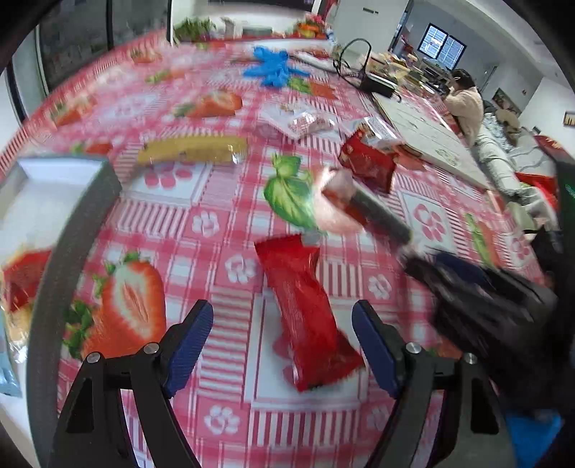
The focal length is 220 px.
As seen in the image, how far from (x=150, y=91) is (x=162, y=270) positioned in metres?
0.29

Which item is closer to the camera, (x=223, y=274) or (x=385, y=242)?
(x=223, y=274)

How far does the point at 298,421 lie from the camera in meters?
0.10

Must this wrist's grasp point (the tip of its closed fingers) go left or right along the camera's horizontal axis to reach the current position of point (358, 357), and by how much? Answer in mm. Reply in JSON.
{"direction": "right", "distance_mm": 44}

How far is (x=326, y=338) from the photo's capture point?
10.8cm

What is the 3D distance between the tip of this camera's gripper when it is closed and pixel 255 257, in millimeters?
34

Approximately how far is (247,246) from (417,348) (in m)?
0.12

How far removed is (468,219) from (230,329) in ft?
1.02

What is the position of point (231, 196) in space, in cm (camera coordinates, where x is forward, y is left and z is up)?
(16.0, 3.8, 3.7)

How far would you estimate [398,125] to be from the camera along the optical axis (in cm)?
26.8

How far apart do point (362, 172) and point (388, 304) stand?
0.399 feet

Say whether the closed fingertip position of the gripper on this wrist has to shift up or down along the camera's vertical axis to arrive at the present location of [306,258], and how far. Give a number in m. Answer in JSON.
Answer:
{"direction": "up", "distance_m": 0.027}

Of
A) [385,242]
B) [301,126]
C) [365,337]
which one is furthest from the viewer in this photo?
[301,126]

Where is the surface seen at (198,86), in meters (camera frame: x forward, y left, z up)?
(0.245, 0.123, 0.234)

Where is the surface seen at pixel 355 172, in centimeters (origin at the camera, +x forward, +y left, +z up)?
(19.4, -7.0, 6.9)

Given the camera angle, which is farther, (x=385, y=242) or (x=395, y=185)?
(x=395, y=185)

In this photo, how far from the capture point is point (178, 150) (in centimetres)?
15.6

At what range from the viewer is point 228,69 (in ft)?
0.96

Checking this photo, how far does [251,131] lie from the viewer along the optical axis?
7.99 inches

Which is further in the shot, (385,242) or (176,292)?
(385,242)

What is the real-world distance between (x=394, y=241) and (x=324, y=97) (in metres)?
0.25

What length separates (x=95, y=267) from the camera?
0.372ft

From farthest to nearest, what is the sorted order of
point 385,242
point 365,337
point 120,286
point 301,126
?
point 301,126, point 385,242, point 120,286, point 365,337

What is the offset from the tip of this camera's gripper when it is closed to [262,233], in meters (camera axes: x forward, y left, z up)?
(0.020, 0.014, 0.043)

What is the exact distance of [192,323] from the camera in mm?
86

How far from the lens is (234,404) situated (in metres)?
0.10

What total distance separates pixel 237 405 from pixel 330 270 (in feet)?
0.34
